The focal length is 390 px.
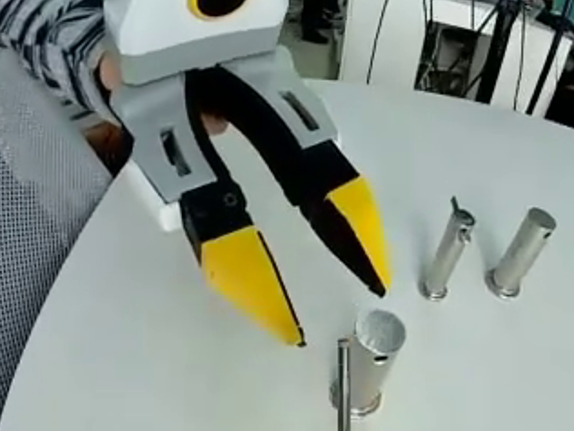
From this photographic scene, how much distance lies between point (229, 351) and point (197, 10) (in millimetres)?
165

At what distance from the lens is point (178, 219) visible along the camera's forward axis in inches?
5.67

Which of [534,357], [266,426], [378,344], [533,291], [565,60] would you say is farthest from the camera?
[565,60]

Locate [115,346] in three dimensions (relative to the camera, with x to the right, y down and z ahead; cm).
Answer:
(-10.0, 7.0, 19.5)

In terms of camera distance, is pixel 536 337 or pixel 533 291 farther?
pixel 533 291

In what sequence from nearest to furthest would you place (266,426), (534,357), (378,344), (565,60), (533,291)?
(378,344) < (266,426) < (534,357) < (533,291) < (565,60)

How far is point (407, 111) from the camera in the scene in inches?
16.62

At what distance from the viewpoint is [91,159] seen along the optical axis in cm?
30.8

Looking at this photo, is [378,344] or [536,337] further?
[536,337]

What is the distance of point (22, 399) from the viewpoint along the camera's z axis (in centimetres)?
16.4

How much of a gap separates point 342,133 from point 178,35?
0.832 ft

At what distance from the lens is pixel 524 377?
0.579ft

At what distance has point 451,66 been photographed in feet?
7.575

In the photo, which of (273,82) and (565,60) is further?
(565,60)

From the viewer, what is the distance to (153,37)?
13.3 cm

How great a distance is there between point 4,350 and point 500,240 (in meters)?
0.371

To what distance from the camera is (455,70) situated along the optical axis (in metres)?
2.303

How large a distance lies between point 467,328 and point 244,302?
0.485ft

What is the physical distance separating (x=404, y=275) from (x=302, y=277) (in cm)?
6.5

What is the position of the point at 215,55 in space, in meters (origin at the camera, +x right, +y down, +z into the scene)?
(-0.032, -0.072, 0.159)

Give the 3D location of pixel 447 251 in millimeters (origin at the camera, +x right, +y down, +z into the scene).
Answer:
(87, 18, 196)

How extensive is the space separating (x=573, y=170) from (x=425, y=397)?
36.2cm

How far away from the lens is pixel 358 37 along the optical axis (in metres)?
1.811
